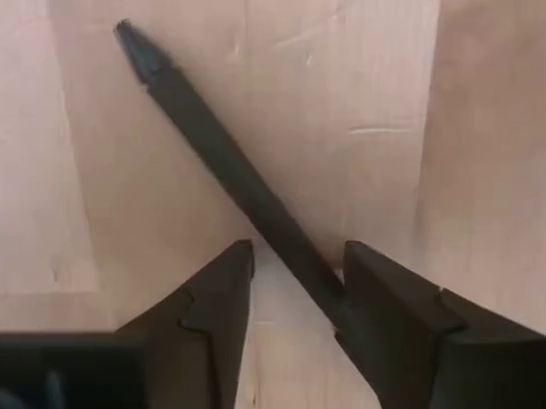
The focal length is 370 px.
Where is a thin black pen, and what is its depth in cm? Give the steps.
Pixel: (234, 170)
Opposite edges: (120, 23), (340, 312)
Span in the image = sqrt((340 - 120)^2 + (312 - 23)^2) = 363 px
True span ≈ 8.7 cm
Distance = focal length * true span / span in the image = 370 * 8.7 / 363 = 8.9 cm
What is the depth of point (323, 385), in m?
0.112
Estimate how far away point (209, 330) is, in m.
0.066
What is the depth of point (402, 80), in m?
0.084
